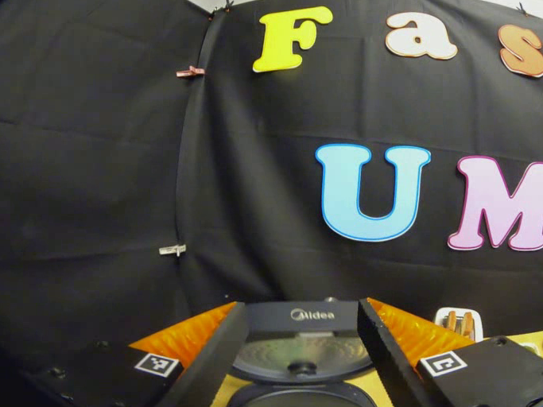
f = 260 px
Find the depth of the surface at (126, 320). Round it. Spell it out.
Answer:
Sixty-six centimetres.
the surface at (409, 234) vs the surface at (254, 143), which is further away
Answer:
The surface at (254, 143).
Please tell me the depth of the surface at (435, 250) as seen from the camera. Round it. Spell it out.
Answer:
Fifty-eight centimetres.
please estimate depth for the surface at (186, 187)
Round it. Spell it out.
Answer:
Eighty-eight centimetres.
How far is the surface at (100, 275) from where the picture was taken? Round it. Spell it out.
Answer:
Sixty-one centimetres.
